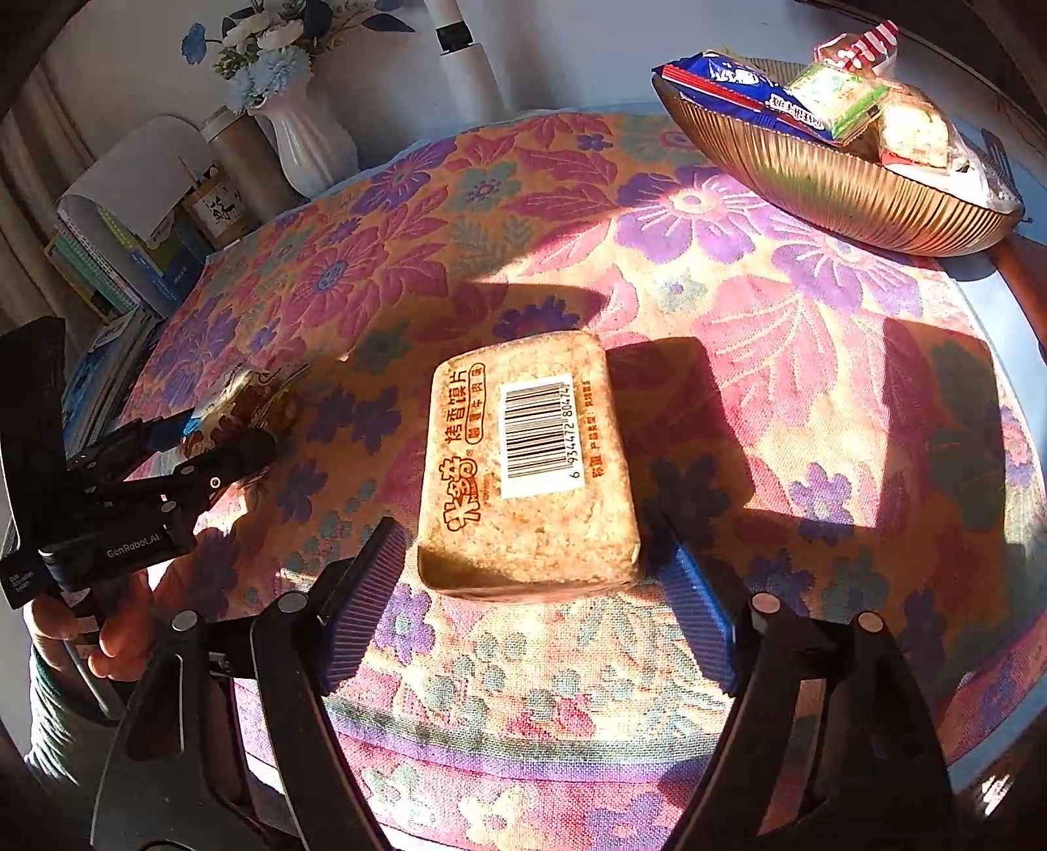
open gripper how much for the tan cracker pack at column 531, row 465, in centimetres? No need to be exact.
5 centimeters

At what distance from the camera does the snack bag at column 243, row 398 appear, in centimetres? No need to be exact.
17 centimeters

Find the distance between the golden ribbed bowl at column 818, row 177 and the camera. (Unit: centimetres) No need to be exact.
12 centimeters

